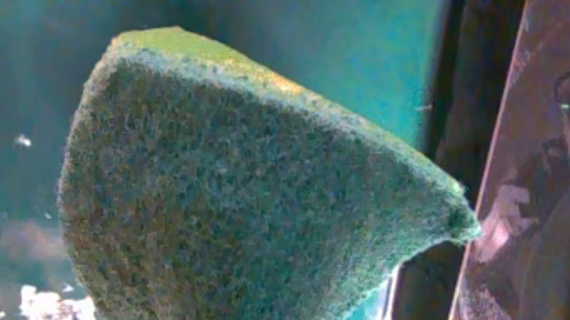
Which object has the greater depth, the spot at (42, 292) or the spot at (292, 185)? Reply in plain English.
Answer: I think the spot at (42, 292).
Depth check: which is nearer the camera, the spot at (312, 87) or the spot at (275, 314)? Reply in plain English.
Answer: Looks like the spot at (275, 314).
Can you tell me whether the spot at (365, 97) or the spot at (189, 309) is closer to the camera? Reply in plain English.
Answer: The spot at (189, 309) is closer to the camera.
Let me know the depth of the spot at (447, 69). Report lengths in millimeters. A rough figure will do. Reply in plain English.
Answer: It's 205 mm away.
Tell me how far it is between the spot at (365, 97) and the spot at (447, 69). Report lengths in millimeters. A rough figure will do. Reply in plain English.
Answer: About 30 mm apart.
